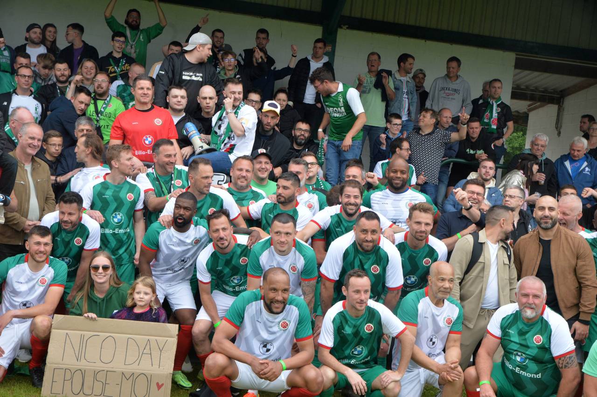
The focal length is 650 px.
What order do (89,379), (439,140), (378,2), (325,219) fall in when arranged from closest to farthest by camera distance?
(89,379)
(325,219)
(439,140)
(378,2)

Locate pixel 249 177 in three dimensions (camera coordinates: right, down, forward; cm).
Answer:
(-56, -24, 745)

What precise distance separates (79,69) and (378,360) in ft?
21.0

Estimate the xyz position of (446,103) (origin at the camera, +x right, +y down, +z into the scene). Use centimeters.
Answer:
(274, -176, 1208)

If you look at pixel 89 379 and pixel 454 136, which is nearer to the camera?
pixel 89 379

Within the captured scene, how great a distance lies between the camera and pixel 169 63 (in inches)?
364

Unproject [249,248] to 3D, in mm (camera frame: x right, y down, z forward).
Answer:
(-490, 500, 6574)

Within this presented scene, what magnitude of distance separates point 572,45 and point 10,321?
12.2m

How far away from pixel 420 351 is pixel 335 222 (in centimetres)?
168

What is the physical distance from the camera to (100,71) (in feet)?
34.1

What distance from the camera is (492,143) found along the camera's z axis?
431 inches

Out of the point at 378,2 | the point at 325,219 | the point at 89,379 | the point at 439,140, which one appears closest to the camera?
the point at 89,379

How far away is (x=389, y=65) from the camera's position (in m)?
13.1

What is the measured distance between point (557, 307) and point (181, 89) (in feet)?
17.3

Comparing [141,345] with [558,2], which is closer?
[141,345]

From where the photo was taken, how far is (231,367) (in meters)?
5.67

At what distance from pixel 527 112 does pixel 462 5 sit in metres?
6.61

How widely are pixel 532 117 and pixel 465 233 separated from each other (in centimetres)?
1185

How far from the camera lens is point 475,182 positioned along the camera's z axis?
24.8ft

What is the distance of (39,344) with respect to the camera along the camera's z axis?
5965 millimetres

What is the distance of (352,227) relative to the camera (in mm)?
6895

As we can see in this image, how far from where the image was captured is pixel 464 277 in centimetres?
659

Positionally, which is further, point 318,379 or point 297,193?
point 297,193
